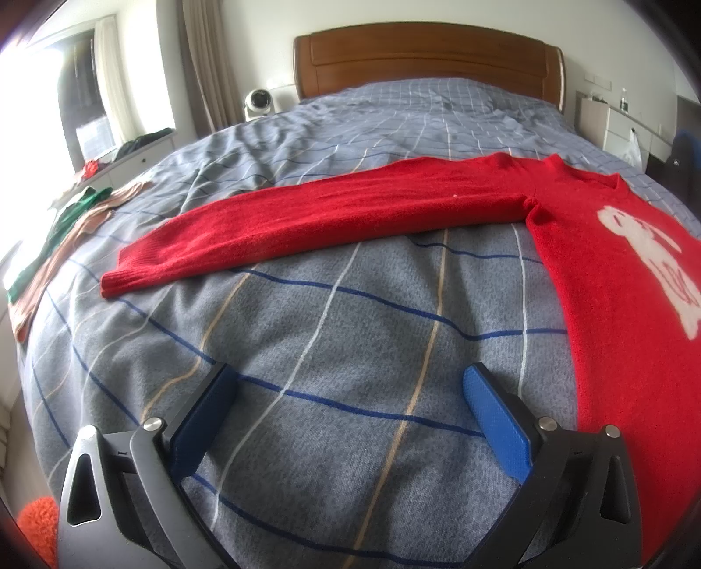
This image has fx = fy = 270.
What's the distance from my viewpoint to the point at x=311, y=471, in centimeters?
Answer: ~6.4 cm
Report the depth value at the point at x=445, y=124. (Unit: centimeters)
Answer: ~45.1 cm
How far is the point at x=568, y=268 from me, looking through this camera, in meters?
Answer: ~0.108 m
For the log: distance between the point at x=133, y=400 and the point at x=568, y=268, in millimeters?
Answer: ~215 mm
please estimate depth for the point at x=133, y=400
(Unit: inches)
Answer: ~3.1 in
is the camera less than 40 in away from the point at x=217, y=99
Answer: no
